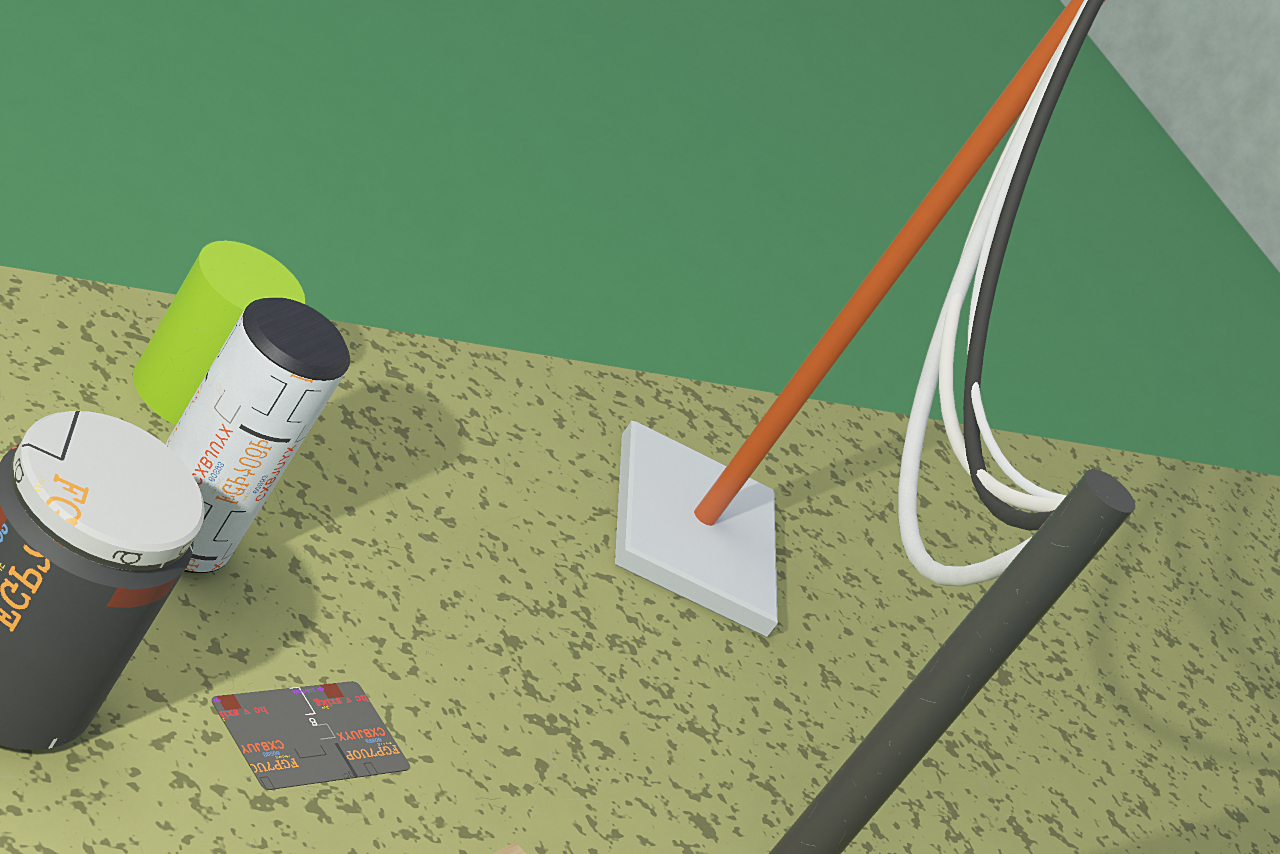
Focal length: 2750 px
Given the spot at (x=1276, y=738) and the card seen at (x=310, y=734), the farther one from the lens is the spot at (x=1276, y=738).
As the crow flies, the card seen at (x=310, y=734) to the jar seen at (x=83, y=565) is 0.6 ft.
Checking the spot at (x=134, y=615) against the spot at (x=925, y=583), the one with less depth is the spot at (x=134, y=615).
Checking the spot at (x=372, y=763) against the jar seen at (x=83, y=565), the one with less depth is the jar seen at (x=83, y=565).
Of the spot at (x=1058, y=564) and the spot at (x=459, y=288), the camera is closer to the spot at (x=1058, y=564).
The range from the camera to the can seen at (x=255, y=416) is 4.0 ft.
The spot at (x=863, y=824) has a depth from the camera of 3.8 ft.
